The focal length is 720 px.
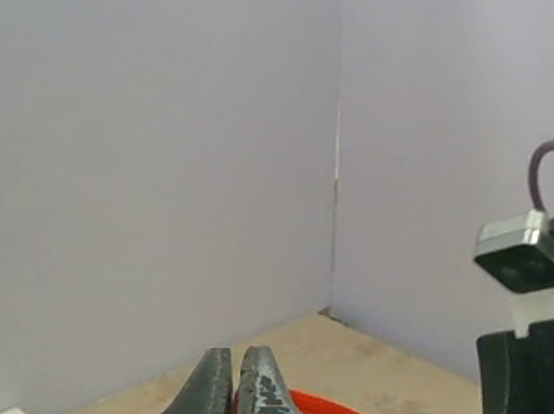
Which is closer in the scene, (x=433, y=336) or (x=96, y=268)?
(x=96, y=268)

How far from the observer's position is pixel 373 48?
108.1 cm

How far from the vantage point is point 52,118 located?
81.9cm

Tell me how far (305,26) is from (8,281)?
0.553m

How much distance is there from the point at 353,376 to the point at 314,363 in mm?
64

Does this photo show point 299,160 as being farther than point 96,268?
Yes

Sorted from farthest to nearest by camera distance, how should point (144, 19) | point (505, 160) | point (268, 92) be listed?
1. point (268, 92)
2. point (505, 160)
3. point (144, 19)

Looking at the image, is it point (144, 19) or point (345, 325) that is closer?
point (144, 19)

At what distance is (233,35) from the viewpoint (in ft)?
3.196

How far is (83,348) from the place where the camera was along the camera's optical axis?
0.911 m

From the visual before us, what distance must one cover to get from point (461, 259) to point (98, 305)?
51.0 cm

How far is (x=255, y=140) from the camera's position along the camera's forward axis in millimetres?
1042

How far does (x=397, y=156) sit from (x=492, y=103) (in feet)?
0.596

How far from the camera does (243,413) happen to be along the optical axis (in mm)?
103

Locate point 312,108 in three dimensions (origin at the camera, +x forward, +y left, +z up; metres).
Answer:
(1.109, -0.055, 0.150)

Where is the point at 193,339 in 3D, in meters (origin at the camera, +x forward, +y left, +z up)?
(1.039, 0.122, -0.195)

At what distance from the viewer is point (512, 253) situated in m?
0.365

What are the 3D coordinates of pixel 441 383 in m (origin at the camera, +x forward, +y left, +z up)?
(0.991, -0.231, -0.249)

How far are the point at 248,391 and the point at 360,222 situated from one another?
1.058 m

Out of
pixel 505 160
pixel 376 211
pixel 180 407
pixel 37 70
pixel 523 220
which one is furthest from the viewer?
pixel 376 211

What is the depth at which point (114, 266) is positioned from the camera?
3.010ft

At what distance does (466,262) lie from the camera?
3.334ft

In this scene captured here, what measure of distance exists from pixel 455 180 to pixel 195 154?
1.199 ft
